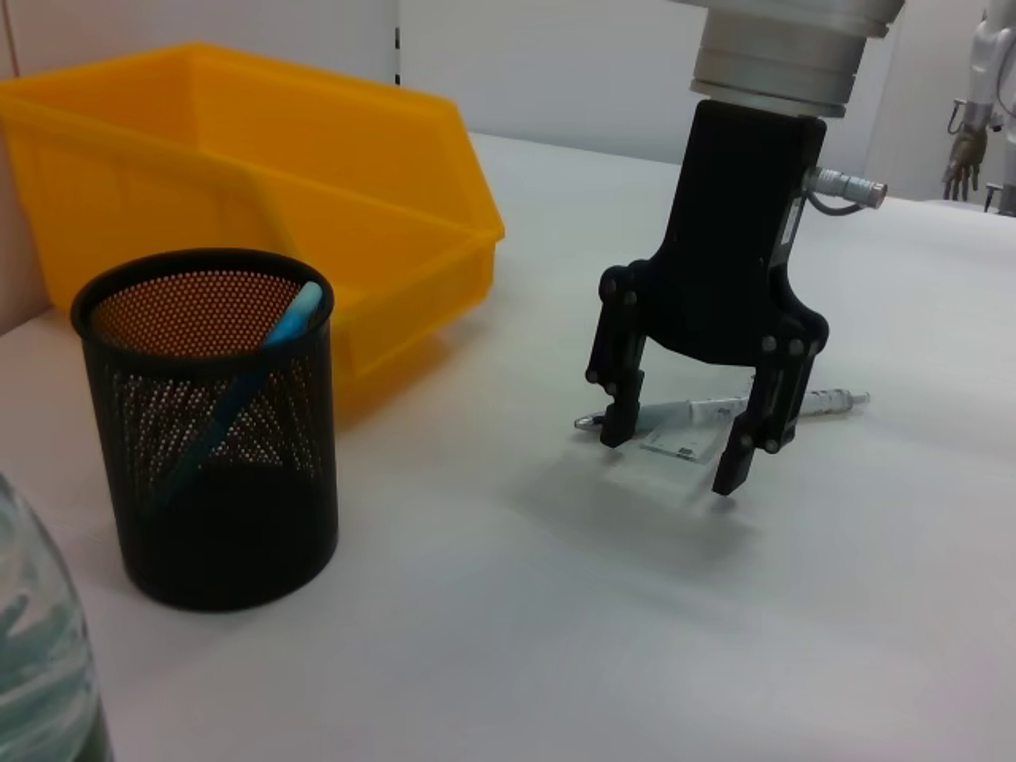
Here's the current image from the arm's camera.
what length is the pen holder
Along its longest axis, the pen holder measures 12.9 cm.
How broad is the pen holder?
The physical width of the pen holder comes out to 7.6 cm.
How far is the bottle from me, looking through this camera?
The camera sees the bottle at a depth of 18.6 cm.
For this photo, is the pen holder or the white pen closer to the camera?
The nearer to the camera, of the pen holder and the white pen, is the pen holder.
